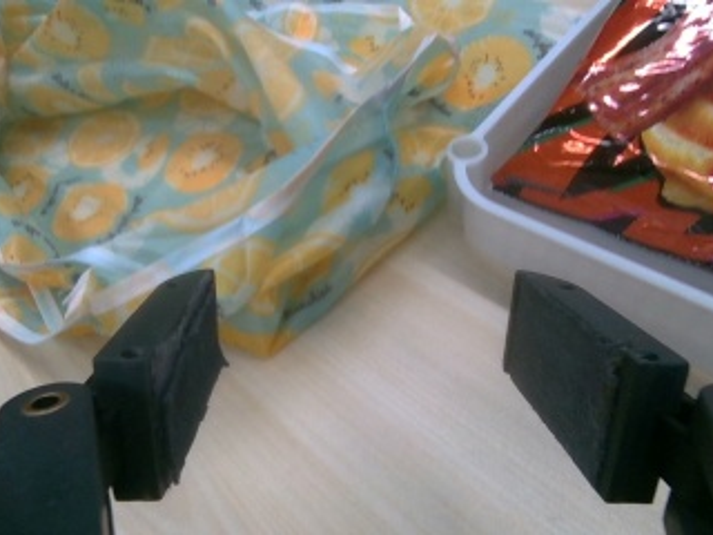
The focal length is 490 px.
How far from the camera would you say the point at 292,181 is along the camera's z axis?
0.18 m

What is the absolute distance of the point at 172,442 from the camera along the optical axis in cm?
6.9

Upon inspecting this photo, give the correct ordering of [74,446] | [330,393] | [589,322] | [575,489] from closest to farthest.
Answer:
[74,446] < [589,322] < [575,489] < [330,393]

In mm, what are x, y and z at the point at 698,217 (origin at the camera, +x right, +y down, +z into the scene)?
(118, -17, 176)

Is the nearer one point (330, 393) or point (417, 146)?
point (330, 393)

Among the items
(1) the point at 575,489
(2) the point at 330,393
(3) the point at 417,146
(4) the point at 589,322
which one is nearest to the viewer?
(4) the point at 589,322

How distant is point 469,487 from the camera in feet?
0.55

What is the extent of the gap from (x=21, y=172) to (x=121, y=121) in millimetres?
71

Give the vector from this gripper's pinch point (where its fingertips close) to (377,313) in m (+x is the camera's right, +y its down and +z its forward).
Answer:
(0.009, 0.013, 0.095)

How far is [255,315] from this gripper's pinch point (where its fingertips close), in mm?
87

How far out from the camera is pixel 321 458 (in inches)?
6.97

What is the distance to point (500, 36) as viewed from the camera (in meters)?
0.28

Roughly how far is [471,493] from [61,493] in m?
0.15

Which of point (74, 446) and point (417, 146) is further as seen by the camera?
point (417, 146)

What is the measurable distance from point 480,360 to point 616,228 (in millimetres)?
77

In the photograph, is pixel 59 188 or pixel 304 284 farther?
pixel 59 188

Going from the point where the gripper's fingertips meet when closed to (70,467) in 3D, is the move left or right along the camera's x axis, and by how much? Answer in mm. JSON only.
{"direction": "left", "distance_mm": 31}

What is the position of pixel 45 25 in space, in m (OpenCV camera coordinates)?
(-0.180, -0.141, 0.265)

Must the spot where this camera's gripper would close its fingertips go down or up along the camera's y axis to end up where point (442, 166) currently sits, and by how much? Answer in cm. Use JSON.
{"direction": "up", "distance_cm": 4.9}

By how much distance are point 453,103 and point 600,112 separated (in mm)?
97

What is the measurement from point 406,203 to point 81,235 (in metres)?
0.18

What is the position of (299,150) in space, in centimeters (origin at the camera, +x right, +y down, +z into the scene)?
(-2.2, -4.4, 18.3)

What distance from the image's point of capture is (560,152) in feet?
0.65

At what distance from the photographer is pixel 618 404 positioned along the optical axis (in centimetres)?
7.2

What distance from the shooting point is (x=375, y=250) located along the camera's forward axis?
20.5 cm

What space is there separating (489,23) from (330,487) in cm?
25.7

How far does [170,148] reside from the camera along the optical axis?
0.941ft
